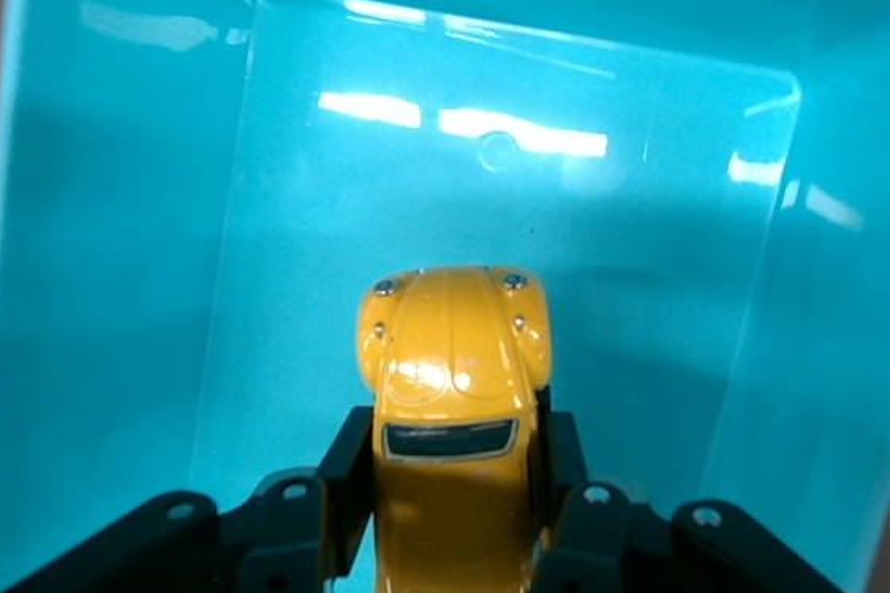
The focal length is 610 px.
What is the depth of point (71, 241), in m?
0.190
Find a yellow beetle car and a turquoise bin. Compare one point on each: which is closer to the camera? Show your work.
Yellow beetle car: at (454, 339), depth ≈ 14.0 cm
Turquoise bin: at (299, 76), depth ≈ 25.1 cm
Compare the depths: 14.0 < 25.1
Answer: yellow beetle car
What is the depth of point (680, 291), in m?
0.240
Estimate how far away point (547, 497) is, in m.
0.136
